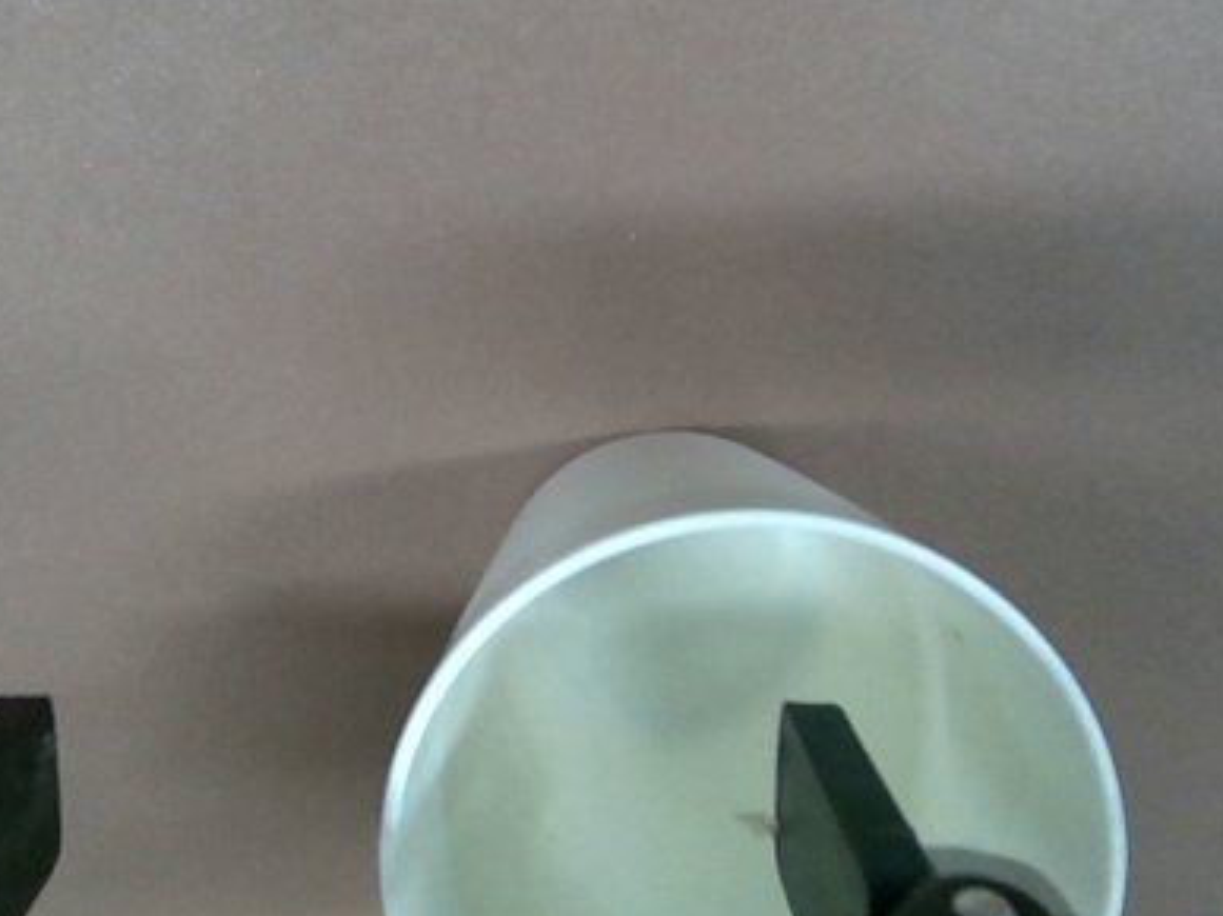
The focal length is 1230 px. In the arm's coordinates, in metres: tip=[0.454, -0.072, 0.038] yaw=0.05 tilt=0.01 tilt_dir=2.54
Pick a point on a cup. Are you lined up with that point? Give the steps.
Cup: at (579, 876)
Where the gripper would land: (416, 770)
Gap right in the picture ≈ 0.022 m
Gap up in the picture ≈ -0.018 m
Picture right, in the arm's axes = (cos(yaw), sin(yaw)) = (cos(0.05), sin(0.05)) = (0.999, 0.050)
Picture up, in the arm's axes = (-sin(yaw), cos(yaw)) = (-0.050, 0.999)
Move = gap right * picture right + gap up * picture up = 0.022 * (0.999, 0.050) + (-0.018) * (-0.050, 0.999) = (0.023, -0.017) m
New position = tip + move = (0.454, -0.072) + (0.023, -0.017) = (0.477, -0.089) m
Distance to move = sqrt(0.023^2 + (-0.017)^2) = 0.029 m
Lined up (within 0.02 m)? 0.029 >= 0.02, so no
